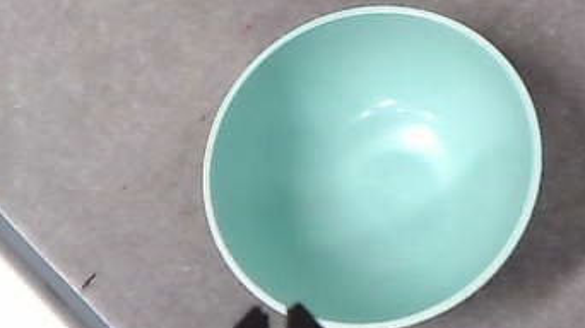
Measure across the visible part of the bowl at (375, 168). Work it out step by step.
Actual size ≈ 11.8 cm
Edge pixels: (219, 111), (525, 223)
Size in the image = √((525 - 219)² + (223 - 111)²) = 326 px
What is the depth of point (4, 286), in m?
0.371
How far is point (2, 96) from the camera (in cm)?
41.0
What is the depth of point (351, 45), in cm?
30.9
